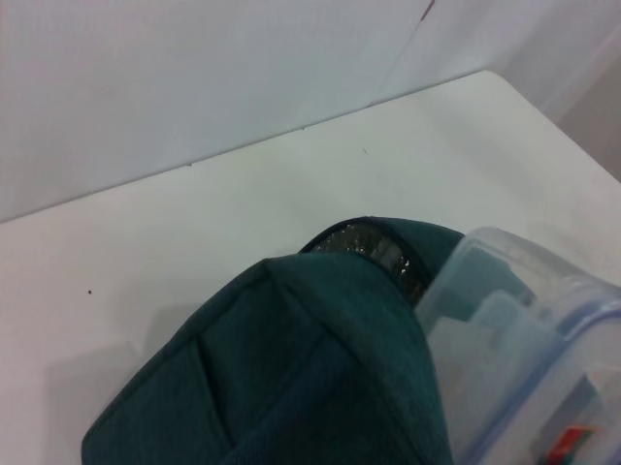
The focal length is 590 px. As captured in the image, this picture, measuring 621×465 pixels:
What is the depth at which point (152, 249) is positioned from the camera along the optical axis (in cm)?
40.7

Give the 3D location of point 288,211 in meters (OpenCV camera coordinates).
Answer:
(-0.013, -0.019, 0.484)

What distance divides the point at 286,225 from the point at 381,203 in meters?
0.11

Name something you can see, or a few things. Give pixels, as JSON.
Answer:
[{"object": "bag", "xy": [290, 369]}, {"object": "box", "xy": [524, 340]}]

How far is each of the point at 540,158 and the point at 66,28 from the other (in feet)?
1.91

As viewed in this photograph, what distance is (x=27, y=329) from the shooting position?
340mm

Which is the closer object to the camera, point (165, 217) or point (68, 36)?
point (68, 36)

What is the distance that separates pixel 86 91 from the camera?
12.96 inches

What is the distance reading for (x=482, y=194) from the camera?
61.6 cm

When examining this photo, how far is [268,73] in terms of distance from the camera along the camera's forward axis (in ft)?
1.44

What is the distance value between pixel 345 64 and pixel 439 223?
0.17 meters

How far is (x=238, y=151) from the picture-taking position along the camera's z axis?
500 millimetres

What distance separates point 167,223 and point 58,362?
127mm

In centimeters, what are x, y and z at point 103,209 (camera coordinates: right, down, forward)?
(-13.9, -1.8, 41.0)

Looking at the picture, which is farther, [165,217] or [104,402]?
[165,217]

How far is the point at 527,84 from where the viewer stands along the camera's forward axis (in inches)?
40.94

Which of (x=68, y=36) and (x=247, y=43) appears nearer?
(x=68, y=36)

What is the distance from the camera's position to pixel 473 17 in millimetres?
620
